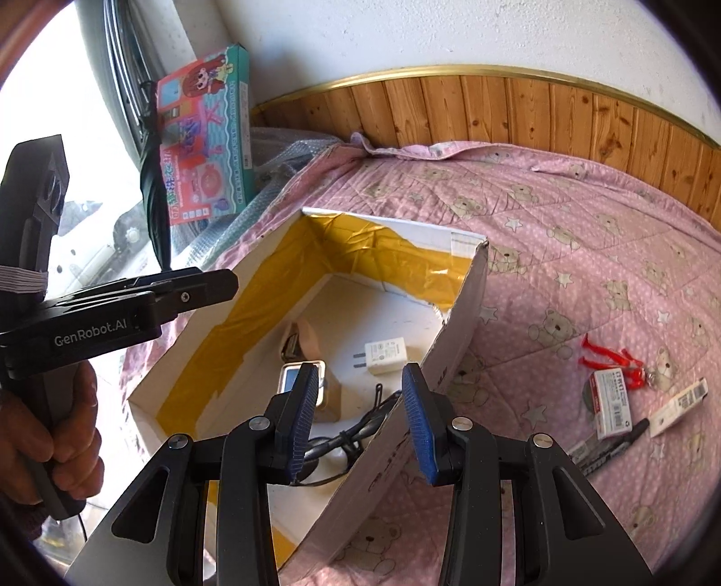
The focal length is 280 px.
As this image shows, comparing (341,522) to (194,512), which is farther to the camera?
(341,522)

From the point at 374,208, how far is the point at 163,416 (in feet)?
1.449

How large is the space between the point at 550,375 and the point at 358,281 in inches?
10.44

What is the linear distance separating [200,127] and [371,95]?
44.3 cm

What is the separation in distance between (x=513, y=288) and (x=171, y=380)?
1.339ft

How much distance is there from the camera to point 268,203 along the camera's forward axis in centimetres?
60.1

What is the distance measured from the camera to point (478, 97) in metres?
0.411

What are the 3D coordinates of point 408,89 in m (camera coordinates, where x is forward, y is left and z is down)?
(0.477, -0.114, -0.460)

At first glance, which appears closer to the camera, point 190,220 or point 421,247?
point 421,247

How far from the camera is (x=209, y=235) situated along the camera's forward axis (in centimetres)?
65.8

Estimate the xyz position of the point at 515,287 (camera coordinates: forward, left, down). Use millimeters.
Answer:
(305, -197, -15)

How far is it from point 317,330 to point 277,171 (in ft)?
1.603

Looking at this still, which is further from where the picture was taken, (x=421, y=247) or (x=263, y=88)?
(x=263, y=88)

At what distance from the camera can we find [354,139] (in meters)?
0.636

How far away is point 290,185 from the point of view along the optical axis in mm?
581

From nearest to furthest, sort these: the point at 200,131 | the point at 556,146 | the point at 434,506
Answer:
the point at 434,506
the point at 556,146
the point at 200,131

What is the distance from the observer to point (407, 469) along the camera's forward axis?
8.45 inches

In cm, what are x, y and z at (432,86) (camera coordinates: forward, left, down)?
(44.5, -16.0, -44.8)

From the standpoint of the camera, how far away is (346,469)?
222mm

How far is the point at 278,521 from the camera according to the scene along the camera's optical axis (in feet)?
0.660

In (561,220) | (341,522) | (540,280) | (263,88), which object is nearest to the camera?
(341,522)

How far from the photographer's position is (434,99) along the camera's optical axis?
468mm

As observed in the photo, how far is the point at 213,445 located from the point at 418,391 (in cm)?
7.4
